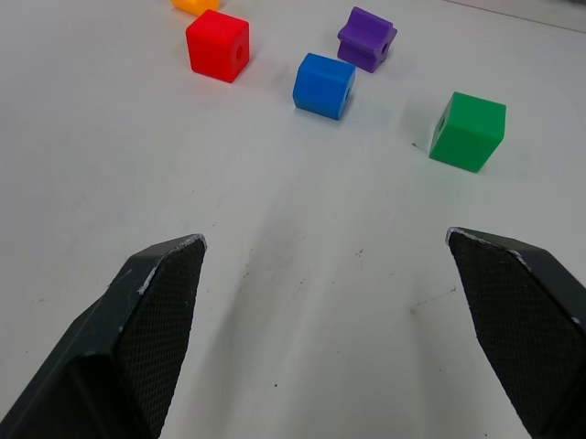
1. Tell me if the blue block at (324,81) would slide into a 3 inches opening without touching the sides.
Yes
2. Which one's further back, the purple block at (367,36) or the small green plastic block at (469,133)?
The more distant is the purple block.
